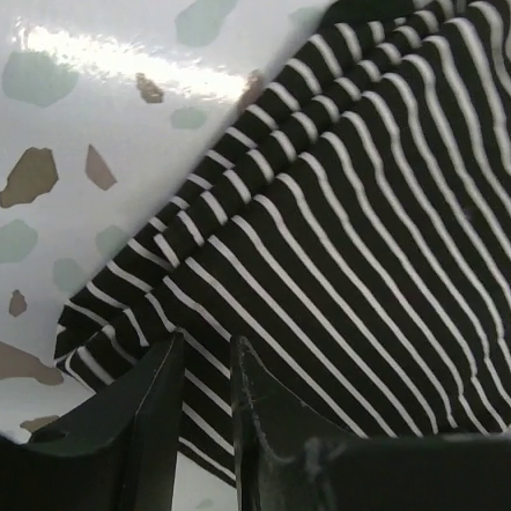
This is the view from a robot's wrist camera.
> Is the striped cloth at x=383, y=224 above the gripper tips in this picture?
yes
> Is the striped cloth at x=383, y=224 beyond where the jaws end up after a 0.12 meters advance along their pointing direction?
no
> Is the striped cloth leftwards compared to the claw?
no
